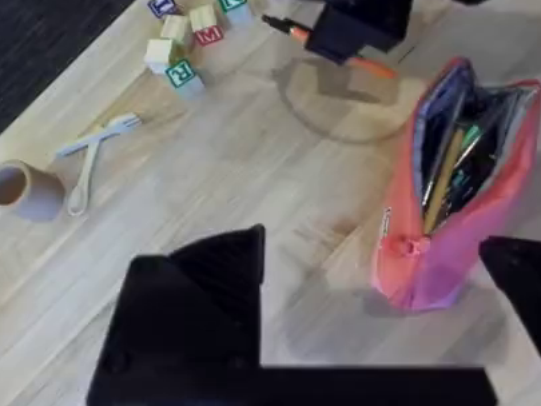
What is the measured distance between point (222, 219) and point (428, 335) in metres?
0.235

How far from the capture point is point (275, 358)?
48.0cm

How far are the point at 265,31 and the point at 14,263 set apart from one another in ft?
1.316

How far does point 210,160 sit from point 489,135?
28.5cm

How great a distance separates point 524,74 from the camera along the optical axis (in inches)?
19.27

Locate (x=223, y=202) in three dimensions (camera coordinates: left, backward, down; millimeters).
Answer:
(51, -530, -1)

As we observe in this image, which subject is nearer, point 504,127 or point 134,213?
point 504,127

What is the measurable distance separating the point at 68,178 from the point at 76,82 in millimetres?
127

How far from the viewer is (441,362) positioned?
448mm

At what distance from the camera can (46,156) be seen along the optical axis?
0.595 meters

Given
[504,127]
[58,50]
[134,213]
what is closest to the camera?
[504,127]

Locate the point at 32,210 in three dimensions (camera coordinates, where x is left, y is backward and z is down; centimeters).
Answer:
(26.4, -53.8, 0.8)

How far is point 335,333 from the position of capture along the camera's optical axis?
47.3 cm

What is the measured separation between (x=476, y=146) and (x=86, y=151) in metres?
0.432

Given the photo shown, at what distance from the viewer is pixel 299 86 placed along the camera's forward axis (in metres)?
0.540

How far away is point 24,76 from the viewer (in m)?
1.788

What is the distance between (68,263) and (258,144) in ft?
0.837

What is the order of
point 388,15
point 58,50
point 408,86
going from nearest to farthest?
point 388,15 < point 408,86 < point 58,50

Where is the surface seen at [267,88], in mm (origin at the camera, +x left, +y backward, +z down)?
(3, -549, -129)

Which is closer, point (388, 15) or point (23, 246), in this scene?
point (388, 15)

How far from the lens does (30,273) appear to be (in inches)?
22.14

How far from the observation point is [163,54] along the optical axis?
0.553 meters

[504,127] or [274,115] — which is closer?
[504,127]
